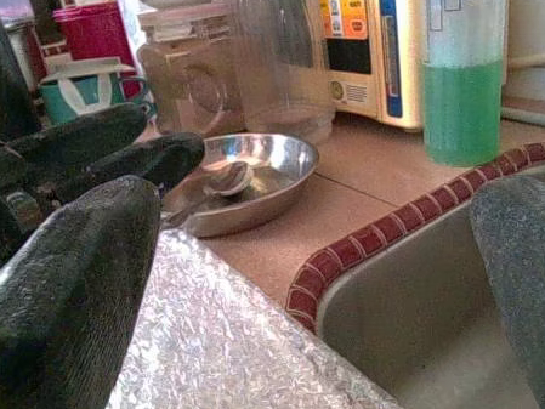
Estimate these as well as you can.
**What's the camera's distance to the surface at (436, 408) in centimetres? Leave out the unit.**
37.4

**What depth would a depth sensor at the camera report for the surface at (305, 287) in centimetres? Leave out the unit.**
28.8

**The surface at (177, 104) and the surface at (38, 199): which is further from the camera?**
surface at (177, 104)

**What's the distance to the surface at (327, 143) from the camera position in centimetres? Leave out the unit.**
47.8

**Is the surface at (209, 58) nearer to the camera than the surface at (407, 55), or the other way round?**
surface at (407, 55)

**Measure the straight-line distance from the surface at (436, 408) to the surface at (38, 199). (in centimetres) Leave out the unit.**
32.4

